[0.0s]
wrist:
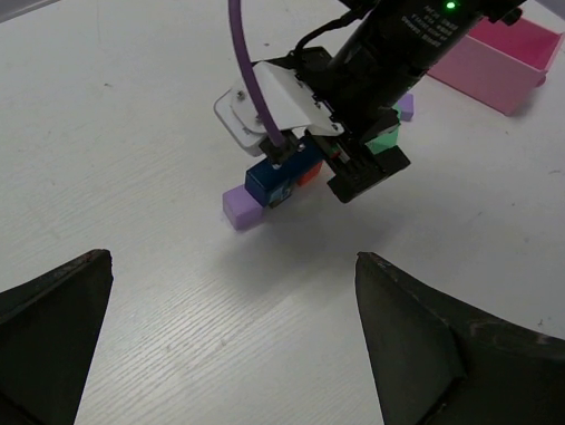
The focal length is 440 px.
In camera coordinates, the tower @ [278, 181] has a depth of 40.1cm.
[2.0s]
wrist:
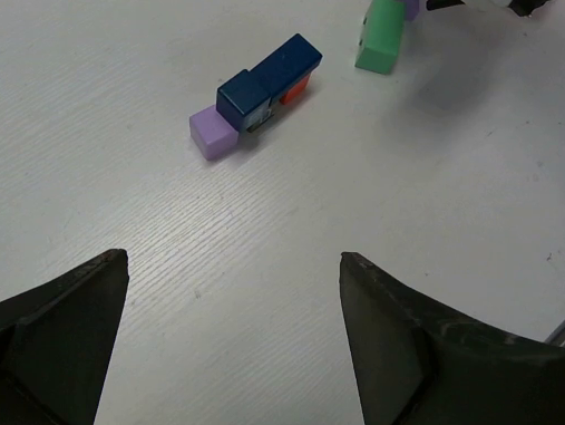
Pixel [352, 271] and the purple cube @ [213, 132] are 23.5cm apart.
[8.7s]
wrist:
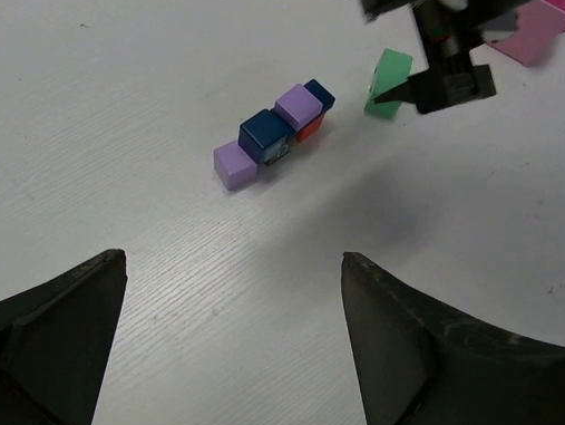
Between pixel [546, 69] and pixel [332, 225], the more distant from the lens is pixel [546, 69].
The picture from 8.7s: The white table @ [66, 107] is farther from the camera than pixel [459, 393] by 34.0cm.
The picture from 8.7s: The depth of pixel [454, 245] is 41.2cm.
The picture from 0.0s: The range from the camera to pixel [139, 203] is 43.8cm.
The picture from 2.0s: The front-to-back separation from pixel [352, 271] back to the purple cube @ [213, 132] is 20.7cm.
